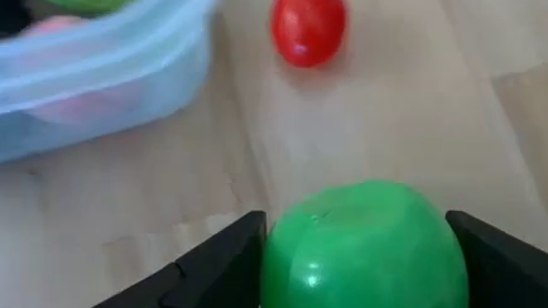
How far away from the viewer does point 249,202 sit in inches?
5.01

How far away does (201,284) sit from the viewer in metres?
0.07

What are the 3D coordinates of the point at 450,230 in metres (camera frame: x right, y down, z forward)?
(0.040, 0.017, 0.087)

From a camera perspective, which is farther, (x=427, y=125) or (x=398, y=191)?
(x=427, y=125)

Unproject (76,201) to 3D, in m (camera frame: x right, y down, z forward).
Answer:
(-0.059, 0.015, 0.132)

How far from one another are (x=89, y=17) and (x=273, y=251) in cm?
9.4

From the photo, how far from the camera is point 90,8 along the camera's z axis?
0.13m

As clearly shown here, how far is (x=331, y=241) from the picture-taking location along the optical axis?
0.08m

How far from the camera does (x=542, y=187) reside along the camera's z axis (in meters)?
0.12

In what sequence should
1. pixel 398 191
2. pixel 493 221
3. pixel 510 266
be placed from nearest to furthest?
pixel 510 266 < pixel 398 191 < pixel 493 221

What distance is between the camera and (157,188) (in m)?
0.13

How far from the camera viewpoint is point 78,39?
0.240 ft

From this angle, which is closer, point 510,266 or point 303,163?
point 510,266

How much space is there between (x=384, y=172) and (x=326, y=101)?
1.19 inches

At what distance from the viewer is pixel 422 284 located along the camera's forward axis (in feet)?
0.25

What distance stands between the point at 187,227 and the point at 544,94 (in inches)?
5.01

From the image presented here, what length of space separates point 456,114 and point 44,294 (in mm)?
137
